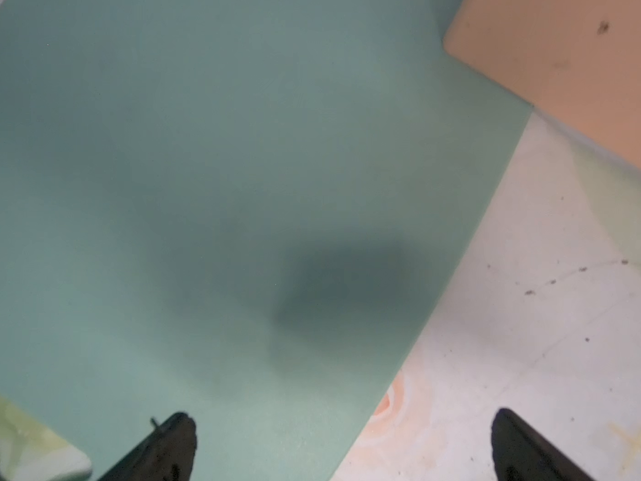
Q1. Guess how far the green board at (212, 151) is from the lens. Round it.
A1. 15cm

Q2. For the hand to aim right at the green board, up or down according to its camera?
A2. up

Q3. For alignment with the green board, what lateral step should the arm take? Round it.
A3. left 6cm

